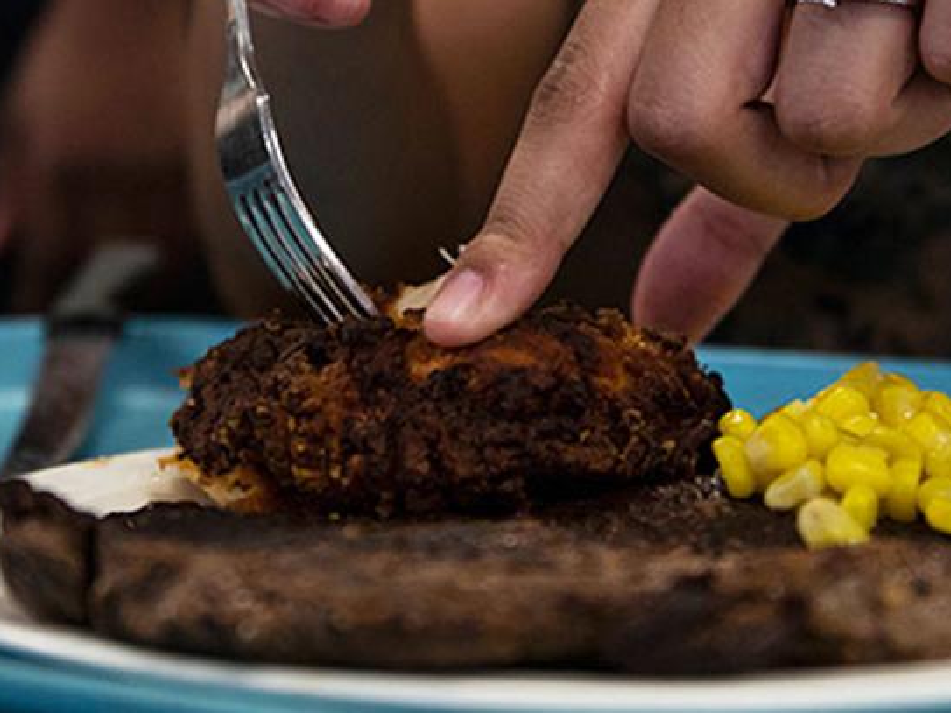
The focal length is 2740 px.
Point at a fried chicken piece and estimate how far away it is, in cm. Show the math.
Position in the image: (440, 416)
Opposite edges: (172, 421), (724, 405)
Size in the image = sqrt((724 - 172)^2 + (421 - 405)^2) = 552 px
True size ≈ 9.3 cm
Distance = focal length * true size / size in the image = 2740 * 9.3 / 552 = 46.2 cm
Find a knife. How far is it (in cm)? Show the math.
Position in the image: (76, 356)
Opposite edges: (20, 473), (125, 242)
Size in the image = sqrt((125 - 20)^2 + (473 - 242)^2) = 254 px
True size ≈ 6.1 cm
Distance = focal length * true size / size in the image = 2740 * 6.1 / 254 = 65.8 cm
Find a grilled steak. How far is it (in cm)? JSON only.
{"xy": [522, 584], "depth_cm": 37.2}
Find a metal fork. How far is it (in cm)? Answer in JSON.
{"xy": [258, 142], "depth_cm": 50.0}
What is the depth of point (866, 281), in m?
0.78
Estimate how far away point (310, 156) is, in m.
0.77
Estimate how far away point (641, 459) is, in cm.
46.5
